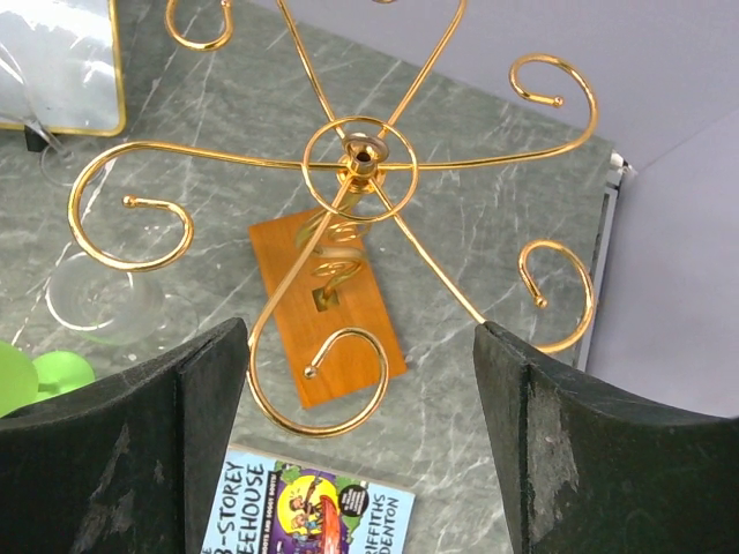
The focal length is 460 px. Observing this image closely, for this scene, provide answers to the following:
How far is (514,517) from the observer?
0.344ft

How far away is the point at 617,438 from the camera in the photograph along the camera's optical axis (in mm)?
66

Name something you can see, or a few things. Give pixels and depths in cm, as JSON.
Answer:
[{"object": "rack", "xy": [360, 157], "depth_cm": 21.6}]

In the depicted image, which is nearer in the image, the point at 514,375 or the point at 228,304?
the point at 514,375

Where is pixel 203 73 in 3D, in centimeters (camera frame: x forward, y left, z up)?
(57.5, 22.3, 25.6)

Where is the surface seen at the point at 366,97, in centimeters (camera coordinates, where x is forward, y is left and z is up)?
(60.1, 1.5, 23.4)

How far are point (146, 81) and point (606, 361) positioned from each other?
67.2 centimetres

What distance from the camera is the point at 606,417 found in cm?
6.9

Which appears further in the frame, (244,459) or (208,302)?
(208,302)

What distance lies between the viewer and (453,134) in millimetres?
607

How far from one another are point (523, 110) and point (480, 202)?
161mm

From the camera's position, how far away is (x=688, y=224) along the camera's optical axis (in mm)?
507

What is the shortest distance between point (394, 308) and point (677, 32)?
41.2 centimetres

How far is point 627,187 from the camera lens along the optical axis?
65.0 centimetres

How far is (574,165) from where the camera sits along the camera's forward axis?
62.4cm

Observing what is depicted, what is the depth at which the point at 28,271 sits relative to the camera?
0.49 m

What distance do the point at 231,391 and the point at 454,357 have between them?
0.43 metres

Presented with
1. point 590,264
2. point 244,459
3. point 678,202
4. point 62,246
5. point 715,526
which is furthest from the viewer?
point 590,264
